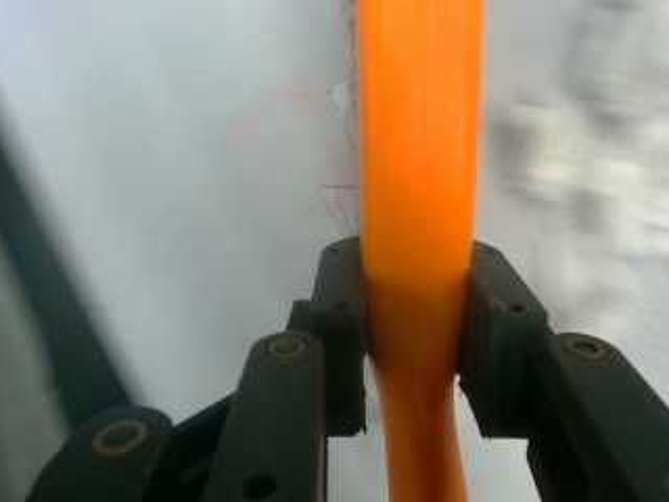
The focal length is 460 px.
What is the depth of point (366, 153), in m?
0.08
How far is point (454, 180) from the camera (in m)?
0.08
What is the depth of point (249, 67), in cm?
16.0
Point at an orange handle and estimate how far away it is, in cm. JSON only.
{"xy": [419, 34], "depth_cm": 7.6}
